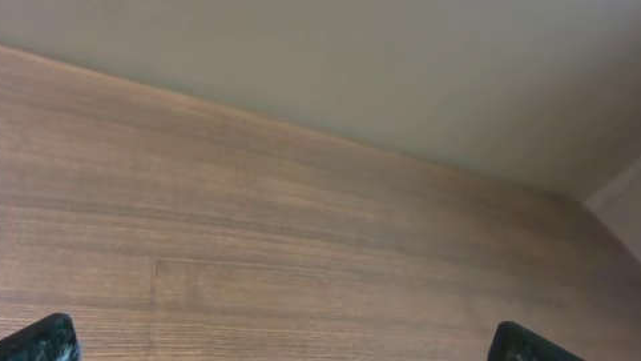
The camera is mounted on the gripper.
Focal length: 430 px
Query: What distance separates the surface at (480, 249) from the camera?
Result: 64.1 cm
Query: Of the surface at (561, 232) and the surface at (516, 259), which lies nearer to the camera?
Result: the surface at (516, 259)
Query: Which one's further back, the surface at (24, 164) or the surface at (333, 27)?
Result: the surface at (333, 27)
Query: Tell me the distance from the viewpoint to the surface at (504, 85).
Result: 71.5 cm
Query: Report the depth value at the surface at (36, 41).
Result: 49.4 cm
